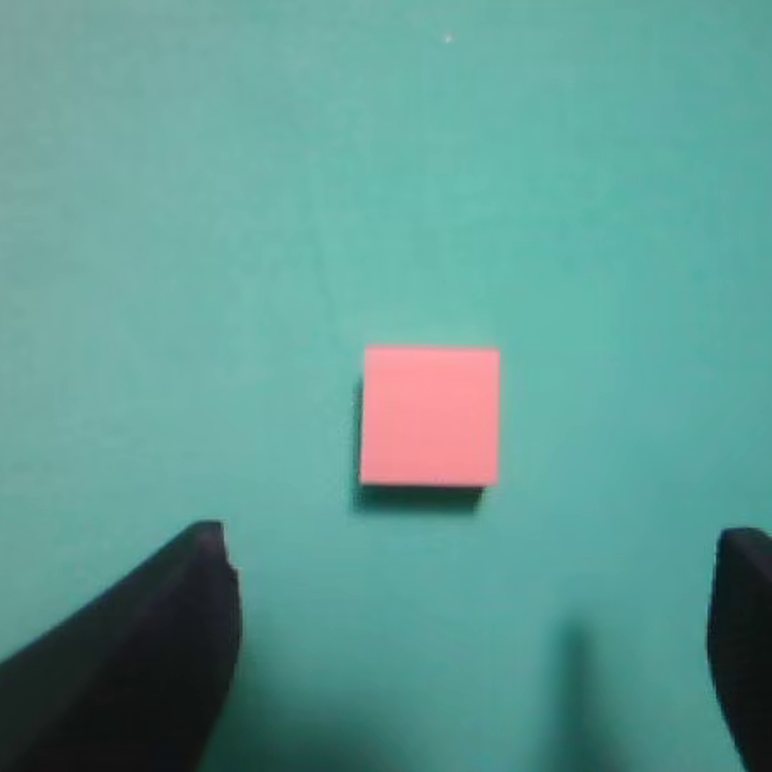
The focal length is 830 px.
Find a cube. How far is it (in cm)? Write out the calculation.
Position in the image: (430, 423)
Opposite edges: (429, 486), (432, 349)
Span in the image = sqrt((432 - 429)^2 + (486 - 349)^2) = 137 px
Real span ≈ 3.0 cm
Depth = focal length * real span / span in the image = 830 * 3.0 / 137 = 18.2 cm
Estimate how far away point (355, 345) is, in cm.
22.1
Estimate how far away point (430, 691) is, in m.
0.206
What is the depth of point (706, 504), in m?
0.222
